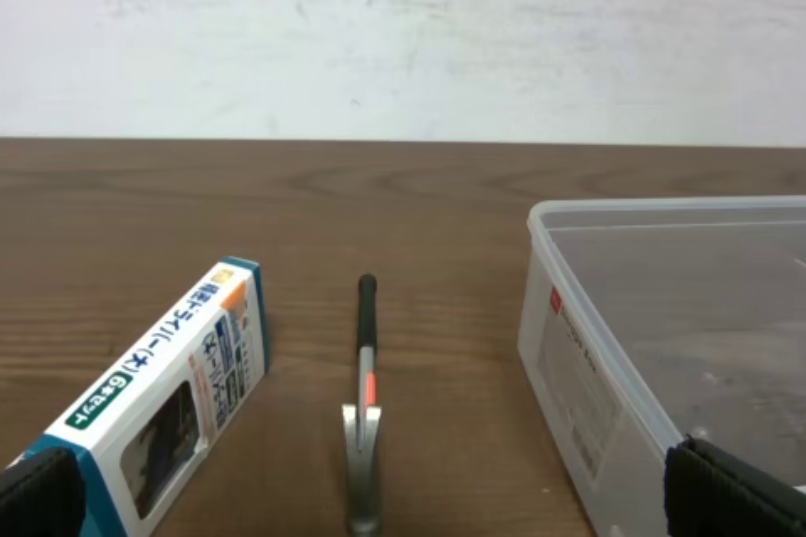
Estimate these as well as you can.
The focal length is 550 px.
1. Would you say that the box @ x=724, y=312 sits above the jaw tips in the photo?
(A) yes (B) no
A
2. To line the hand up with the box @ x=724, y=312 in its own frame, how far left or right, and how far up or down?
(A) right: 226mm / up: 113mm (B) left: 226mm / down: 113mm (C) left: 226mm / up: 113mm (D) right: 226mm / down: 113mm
D
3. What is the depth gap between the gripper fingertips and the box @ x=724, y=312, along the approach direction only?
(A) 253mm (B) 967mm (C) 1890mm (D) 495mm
A
